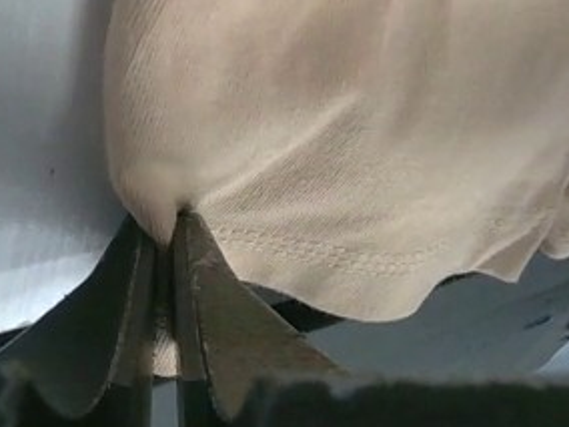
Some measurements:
**The spot at [187, 5] is how far from the camera? (Unit: centimetres) Round it. Reply in plain English.**
The distance from the camera to the spot at [187, 5] is 10 centimeters.

**Does the spot at [459, 163] appear deeper in the image than the spot at [59, 91]? True or false?**
True

**What is the direct line distance between the spot at [511, 197] and the spot at [59, 91]? (Unit: centimetres) Round it. Reply in plain English.**
The spot at [511, 197] and the spot at [59, 91] sit about 15 centimeters from each other.

**Give me the range from the camera to the spot at [453, 177]. (Unit: centimetres) Round it. Reply in plain English.**
Relative to the camera, the spot at [453, 177] sits at a depth of 19 centimeters.

